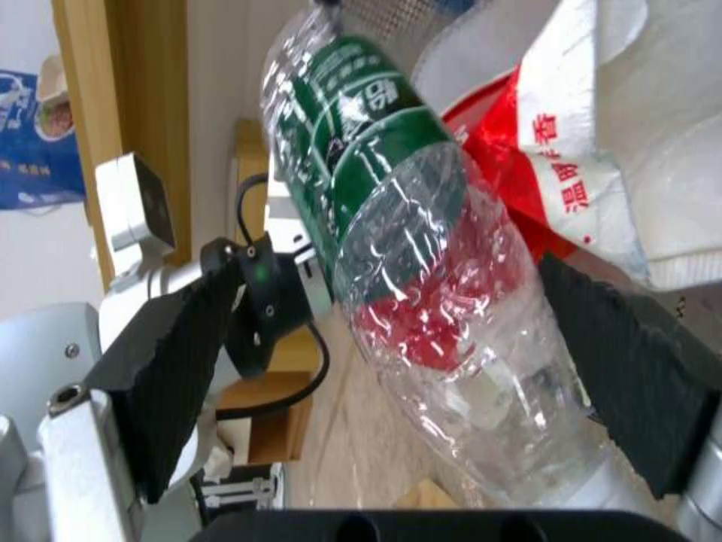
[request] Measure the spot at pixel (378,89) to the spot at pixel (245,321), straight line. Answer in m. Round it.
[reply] 0.14 m.
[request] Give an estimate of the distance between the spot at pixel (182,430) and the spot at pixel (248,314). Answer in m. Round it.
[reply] 0.14 m.
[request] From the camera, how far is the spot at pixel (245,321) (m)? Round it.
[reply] 0.23 m.
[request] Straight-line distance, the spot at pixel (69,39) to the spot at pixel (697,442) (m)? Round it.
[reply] 1.00 m.
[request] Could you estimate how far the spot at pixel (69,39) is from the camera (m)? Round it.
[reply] 0.74 m.
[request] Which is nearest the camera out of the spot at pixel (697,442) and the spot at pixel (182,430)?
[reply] The spot at pixel (697,442).
